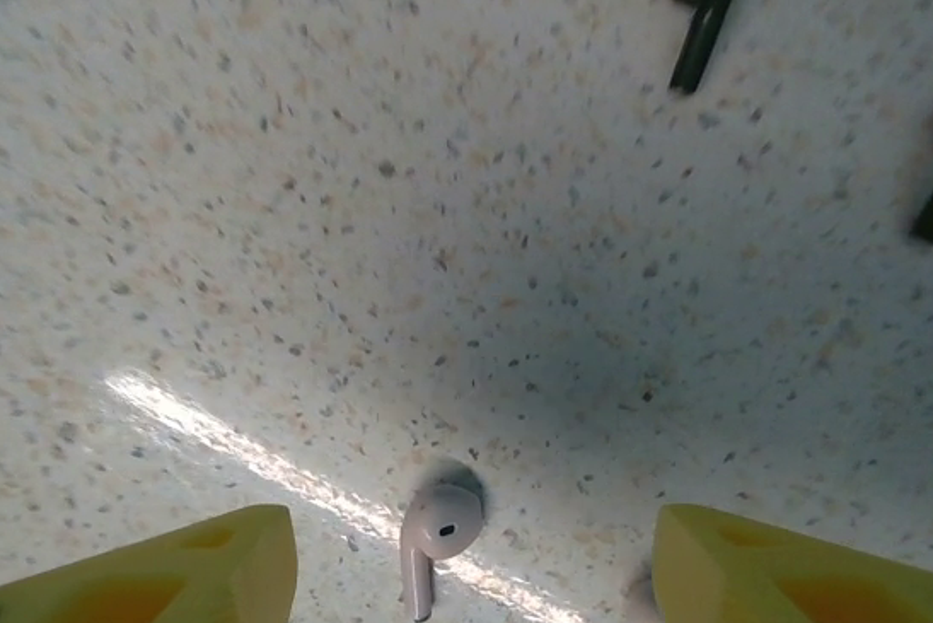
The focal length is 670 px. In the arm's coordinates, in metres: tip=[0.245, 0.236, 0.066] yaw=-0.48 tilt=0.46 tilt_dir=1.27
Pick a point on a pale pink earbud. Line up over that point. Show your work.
Pale pink earbud: pixel (439, 529)
Where the gripper would land: (495, 442)
Offset right in the image ≈ -0.012 m
Offset up in the image ≈ -0.018 m
Image right, in the arm's axes = (cos(yaw), sin(yaw)) = (cos(-0.48), sin(-0.48)) = (0.887, -0.462)
Image up, in the arm's axes = (-sin(yaw), cos(yaw)) = (0.462, 0.887)
Move = offset right × image right + offset up × image up = -0.012 × (0.887, -0.462) + (-0.018) × (0.462, 0.887) = (-0.019, -0.010) m
Goal = tip + move = (0.245, 0.236) + (-0.019, -0.010) = (0.226, 0.226) m
Length of the move = √((-0.019)² + (-0.010)²) = 0.021 m
Lined up before moving (within 0.02 m)? 0.021 ≥ 0.02, so no
